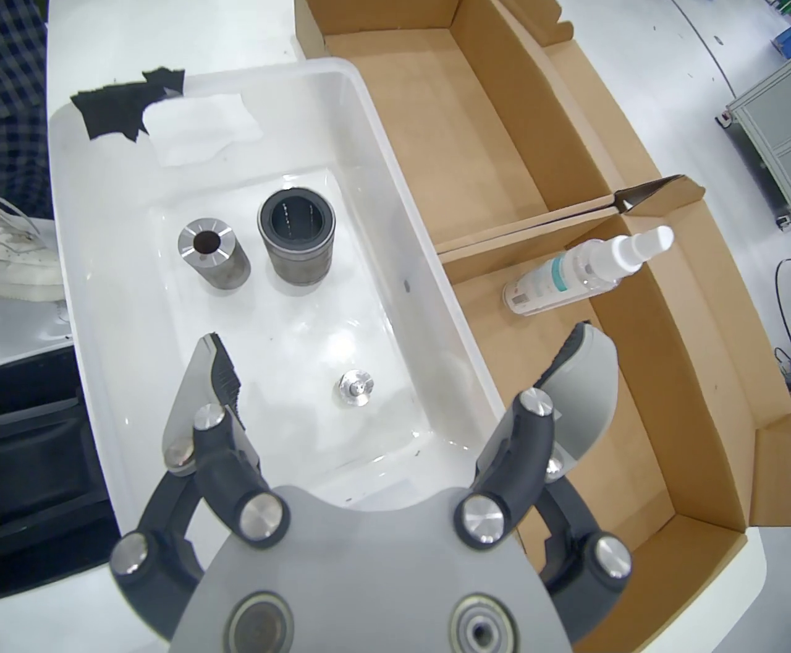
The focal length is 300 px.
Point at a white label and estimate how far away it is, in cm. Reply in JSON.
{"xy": [201, 126], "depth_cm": 20.2}
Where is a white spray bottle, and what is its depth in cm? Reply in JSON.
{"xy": [581, 279], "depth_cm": 20.6}
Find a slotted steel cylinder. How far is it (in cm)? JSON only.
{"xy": [213, 253], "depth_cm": 20.2}
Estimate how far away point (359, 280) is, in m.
0.273
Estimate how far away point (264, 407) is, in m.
0.233
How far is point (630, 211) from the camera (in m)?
0.264
